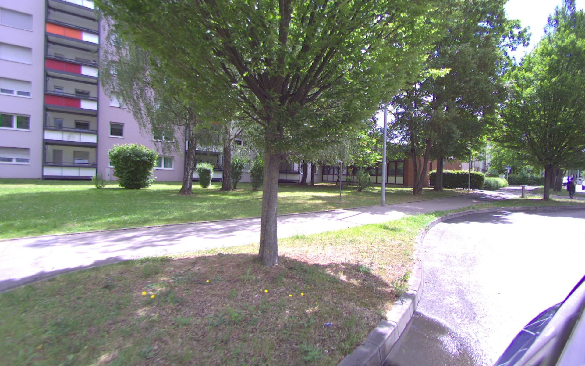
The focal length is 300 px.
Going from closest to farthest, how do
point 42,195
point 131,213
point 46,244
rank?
point 46,244 < point 131,213 < point 42,195

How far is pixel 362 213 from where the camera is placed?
1115 centimetres

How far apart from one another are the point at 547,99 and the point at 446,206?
966 centimetres

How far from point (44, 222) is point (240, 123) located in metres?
6.62

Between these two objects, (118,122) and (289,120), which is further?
(118,122)

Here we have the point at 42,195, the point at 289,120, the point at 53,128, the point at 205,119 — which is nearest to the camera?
the point at 289,120

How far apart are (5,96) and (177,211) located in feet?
85.8

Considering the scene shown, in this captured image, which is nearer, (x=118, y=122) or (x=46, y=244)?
(x=46, y=244)

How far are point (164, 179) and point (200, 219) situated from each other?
24.3 meters

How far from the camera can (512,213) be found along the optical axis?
12.6m

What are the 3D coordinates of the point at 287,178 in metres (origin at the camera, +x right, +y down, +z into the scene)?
(-0.13, -0.06, 36.43)

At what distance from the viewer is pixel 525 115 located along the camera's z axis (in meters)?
17.0

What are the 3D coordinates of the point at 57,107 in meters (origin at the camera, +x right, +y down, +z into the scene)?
(-18.85, -5.68, 24.70)

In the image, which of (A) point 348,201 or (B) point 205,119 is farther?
(A) point 348,201

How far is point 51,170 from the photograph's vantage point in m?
24.6

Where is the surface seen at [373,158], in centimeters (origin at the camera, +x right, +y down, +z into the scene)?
(801, -193, 2844)

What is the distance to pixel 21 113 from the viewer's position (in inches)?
1010

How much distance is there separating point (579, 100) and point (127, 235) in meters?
22.7

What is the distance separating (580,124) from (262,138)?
19866 millimetres

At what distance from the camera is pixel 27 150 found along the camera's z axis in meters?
26.2

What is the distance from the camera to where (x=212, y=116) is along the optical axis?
434 centimetres

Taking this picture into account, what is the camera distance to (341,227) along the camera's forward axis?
8.11 m

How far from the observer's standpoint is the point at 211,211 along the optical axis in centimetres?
1022
